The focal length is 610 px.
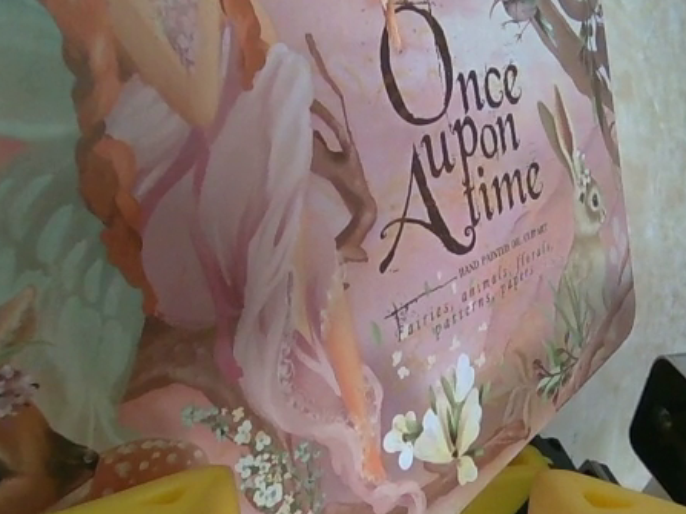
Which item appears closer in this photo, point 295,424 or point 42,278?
point 42,278

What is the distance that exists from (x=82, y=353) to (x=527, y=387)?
5.08 inches

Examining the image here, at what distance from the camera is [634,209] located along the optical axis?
463 millimetres

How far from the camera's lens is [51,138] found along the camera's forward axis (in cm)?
8.3

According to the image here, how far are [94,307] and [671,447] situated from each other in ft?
0.612

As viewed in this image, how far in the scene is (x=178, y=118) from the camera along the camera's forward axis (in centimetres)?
9.7

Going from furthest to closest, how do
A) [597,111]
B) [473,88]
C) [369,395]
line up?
[597,111] > [473,88] > [369,395]

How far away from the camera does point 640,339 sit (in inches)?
18.66

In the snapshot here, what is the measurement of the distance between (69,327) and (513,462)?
0.599 ft

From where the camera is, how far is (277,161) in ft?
0.363

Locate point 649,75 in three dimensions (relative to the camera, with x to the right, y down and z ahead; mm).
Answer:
(254, -150, 487)

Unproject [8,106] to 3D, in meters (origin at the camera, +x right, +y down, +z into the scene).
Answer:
(-0.043, -0.019, 0.080)

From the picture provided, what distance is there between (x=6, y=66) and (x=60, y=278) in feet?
0.092

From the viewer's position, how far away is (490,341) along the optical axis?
0.525ft

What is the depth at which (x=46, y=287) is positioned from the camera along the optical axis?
83mm

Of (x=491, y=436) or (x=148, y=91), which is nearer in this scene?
(x=148, y=91)

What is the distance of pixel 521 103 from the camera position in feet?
0.557

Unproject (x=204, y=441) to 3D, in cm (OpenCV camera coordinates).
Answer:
(-2.3, 3.0, 10.0)

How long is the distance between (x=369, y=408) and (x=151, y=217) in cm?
6.2

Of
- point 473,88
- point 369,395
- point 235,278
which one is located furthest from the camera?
point 473,88

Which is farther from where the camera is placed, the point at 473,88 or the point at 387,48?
the point at 473,88

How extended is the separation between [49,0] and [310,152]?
4.9cm

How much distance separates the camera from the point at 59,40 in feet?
0.277
